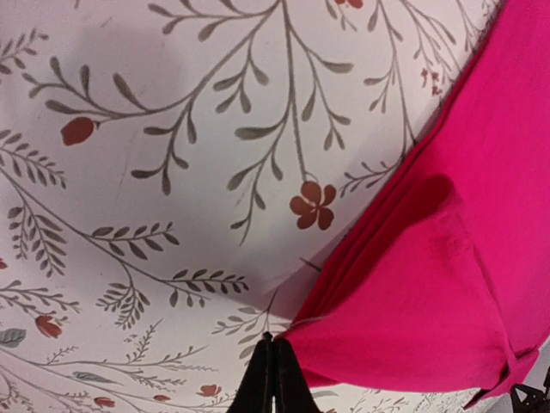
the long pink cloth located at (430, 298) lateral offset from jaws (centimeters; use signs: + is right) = 8.3
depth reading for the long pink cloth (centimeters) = 13.3
